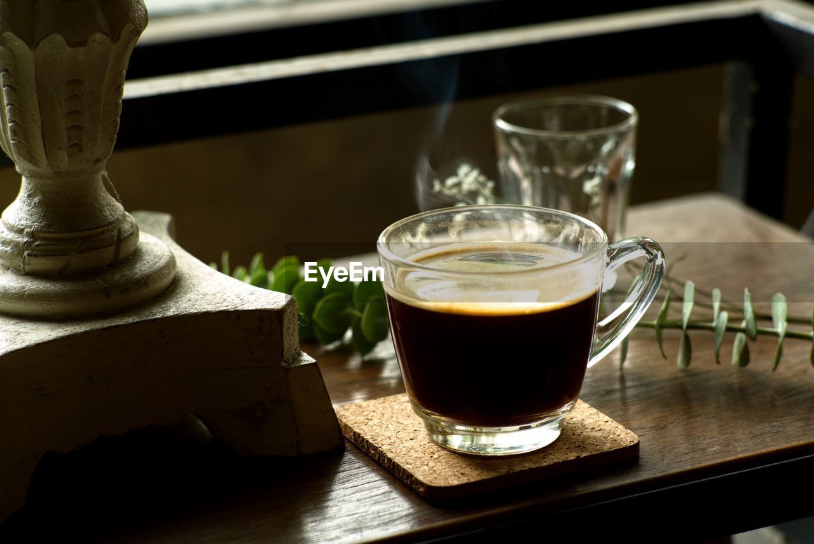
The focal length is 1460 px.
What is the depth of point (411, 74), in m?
0.815
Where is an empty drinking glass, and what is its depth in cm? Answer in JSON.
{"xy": [568, 156], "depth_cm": 75.6}
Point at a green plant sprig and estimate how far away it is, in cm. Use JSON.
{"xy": [322, 300], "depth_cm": 68.3}
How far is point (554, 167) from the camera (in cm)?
76.2
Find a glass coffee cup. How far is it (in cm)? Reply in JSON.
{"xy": [503, 317], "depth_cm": 52.5}
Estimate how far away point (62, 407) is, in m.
0.538
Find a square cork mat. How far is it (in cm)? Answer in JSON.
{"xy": [475, 471], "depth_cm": 54.0}
